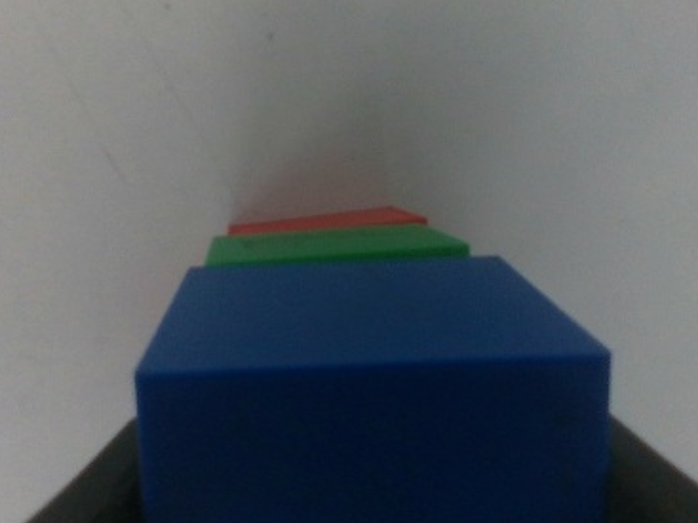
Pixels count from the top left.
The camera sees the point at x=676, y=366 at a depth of 272 mm.
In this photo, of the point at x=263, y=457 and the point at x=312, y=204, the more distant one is the point at x=312, y=204.
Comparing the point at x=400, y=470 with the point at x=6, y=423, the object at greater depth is the point at x=6, y=423.
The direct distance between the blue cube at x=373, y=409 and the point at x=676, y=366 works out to 198 mm.
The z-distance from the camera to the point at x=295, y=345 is 108 mm.
